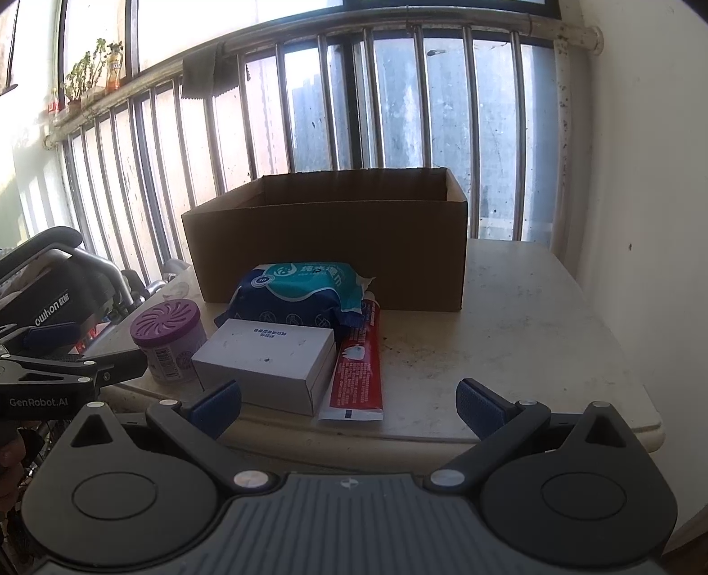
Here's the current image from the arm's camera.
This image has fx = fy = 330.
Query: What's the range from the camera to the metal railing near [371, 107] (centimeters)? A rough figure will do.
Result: It's about 96 cm away.
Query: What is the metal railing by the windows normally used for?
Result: It is normally used as a safety barrier to stop people from falling.
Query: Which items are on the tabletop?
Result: Brown box, blue packet, white box, red tube, purple-lidded tub
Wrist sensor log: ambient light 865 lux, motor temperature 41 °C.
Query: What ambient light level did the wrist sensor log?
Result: The ambient light level was 865 lux.
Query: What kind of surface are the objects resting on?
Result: They are resting on a pale, stained tabletop.
